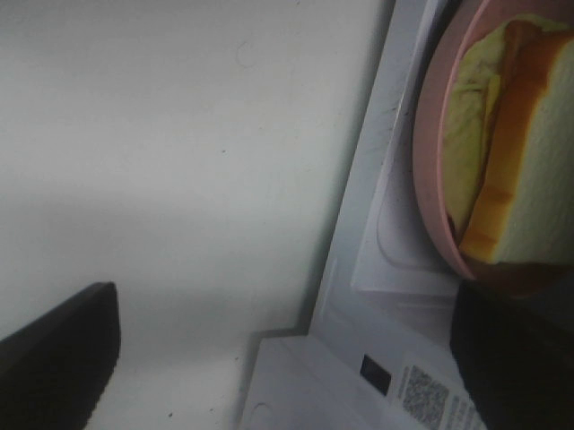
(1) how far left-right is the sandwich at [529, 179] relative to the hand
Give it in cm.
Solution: 14.2 right
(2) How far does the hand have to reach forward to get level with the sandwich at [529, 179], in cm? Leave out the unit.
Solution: 14.2
